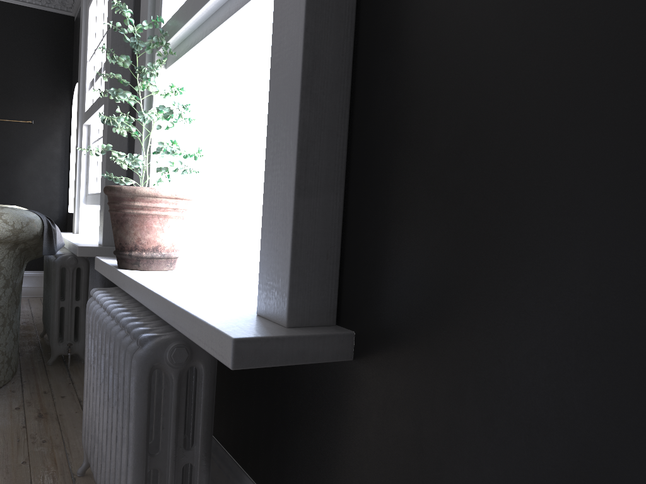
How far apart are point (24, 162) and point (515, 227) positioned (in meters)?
7.22

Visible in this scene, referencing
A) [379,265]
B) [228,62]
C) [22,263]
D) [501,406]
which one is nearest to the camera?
[501,406]

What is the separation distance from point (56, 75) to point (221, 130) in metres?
5.13

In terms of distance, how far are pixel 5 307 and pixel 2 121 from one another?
4174 mm

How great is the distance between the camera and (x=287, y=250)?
129 cm

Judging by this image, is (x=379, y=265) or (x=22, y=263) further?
(x=22, y=263)

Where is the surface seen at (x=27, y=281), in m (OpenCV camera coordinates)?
(-3.66, 0.35, 6.94)

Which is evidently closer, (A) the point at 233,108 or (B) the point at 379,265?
(B) the point at 379,265

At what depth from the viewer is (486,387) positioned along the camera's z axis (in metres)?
0.94

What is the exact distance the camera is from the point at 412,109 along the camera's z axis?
1.13 m

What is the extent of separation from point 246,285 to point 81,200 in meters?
3.65

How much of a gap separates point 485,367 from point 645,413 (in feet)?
0.89

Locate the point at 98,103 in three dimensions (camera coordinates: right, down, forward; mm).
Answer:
(-1701, -1137, 4230)

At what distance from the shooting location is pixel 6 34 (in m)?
6.64

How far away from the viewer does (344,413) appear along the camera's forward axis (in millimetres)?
1317

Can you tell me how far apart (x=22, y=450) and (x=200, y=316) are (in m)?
1.85

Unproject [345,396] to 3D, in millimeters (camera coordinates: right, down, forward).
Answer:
(53, 337, 1317)

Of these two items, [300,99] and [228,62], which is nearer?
[300,99]

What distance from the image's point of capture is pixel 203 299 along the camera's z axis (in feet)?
5.37

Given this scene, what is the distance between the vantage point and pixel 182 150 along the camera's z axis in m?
2.82

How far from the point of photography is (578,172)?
31.3 inches

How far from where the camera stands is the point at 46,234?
353 cm

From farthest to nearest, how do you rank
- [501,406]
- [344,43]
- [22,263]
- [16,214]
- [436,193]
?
[22,263]
[16,214]
[344,43]
[436,193]
[501,406]
